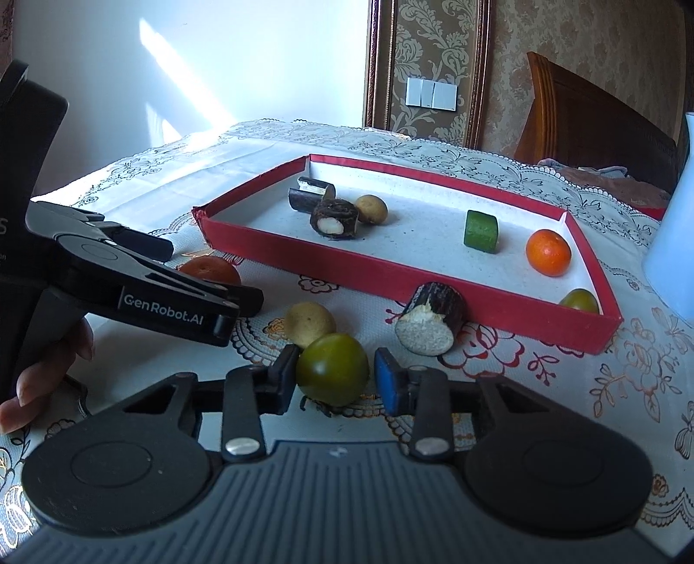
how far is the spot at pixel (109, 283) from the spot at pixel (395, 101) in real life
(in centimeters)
95.8
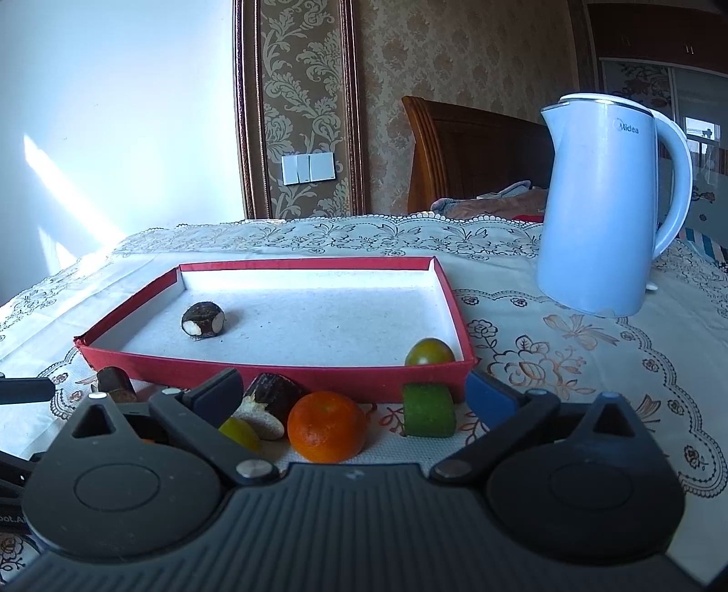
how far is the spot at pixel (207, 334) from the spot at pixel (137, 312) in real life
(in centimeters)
10.3
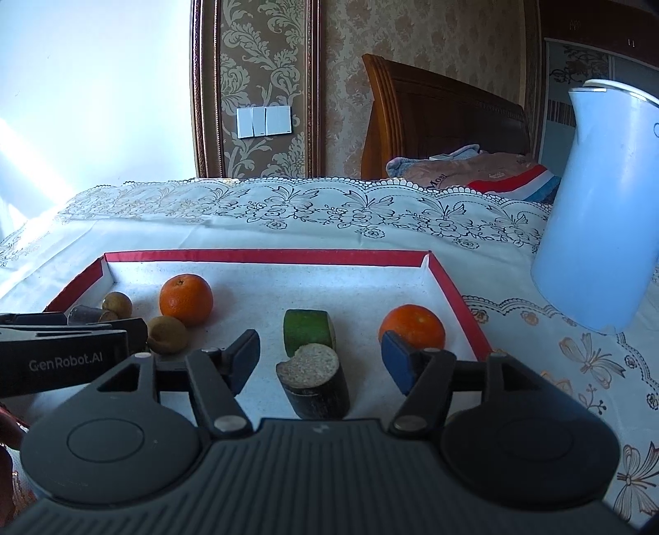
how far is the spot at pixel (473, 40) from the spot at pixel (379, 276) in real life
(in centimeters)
188.9
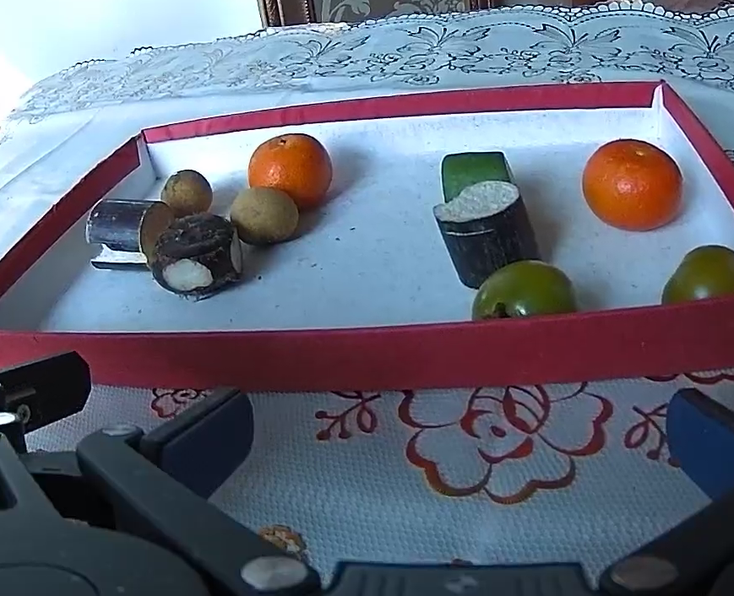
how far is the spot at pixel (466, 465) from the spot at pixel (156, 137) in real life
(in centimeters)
28.7
